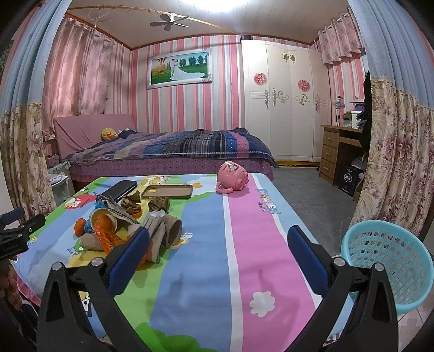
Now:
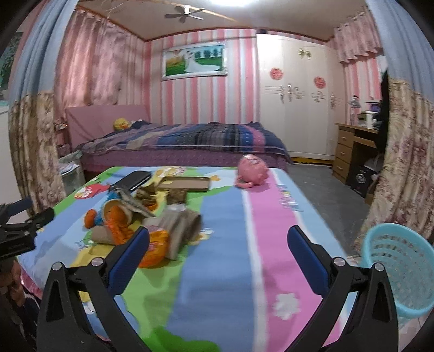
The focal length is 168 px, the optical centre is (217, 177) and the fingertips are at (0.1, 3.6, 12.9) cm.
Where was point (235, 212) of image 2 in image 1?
[215, 216]
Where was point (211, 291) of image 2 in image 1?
[190, 290]
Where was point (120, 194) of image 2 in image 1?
[106, 203]
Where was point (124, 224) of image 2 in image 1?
[111, 231]
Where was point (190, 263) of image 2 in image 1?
[170, 266]
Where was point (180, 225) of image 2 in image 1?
[160, 230]
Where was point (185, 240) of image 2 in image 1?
[166, 244]
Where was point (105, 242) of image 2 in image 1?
[94, 248]
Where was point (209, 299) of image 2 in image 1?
[188, 297]
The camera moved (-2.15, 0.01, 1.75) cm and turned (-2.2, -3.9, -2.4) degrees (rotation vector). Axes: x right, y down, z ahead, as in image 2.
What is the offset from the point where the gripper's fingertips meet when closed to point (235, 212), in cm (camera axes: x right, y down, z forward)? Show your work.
In image 1: (215, 216)
Lens distortion: too large to triangulate
Depth ≈ 34.3 cm
Right of the camera = (x - centre x) × depth / focal length = (235 - 217) × 34.3 / 168 = 3.7 cm
Down from the camera = (y - centre y) × depth / focal length = (212 - 177) × 34.3 / 168 = 7.1 cm
From the fingertips = (right, down, depth) - fingertips = (3.7, 7.1, 34.3) - (0.1, 3.6, 12.9) = (3.6, 3.5, 21.4) cm
If I closed now, would that point be between the fingertips? no
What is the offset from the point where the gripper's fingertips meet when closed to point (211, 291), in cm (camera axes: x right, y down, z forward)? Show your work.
In image 1: (190, 290)
Lens distortion: too large to triangulate
Depth ≈ 17.2 cm
Right of the camera ≈ -0.8 cm
Down from the camera ≈ 14.1 cm
From the fingertips = (right, down, depth) - fingertips = (-0.8, 14.1, 17.2) - (0.1, 3.6, 12.9) = (-0.9, 10.5, 4.3) cm
If I closed now, would that point be between the fingertips? no
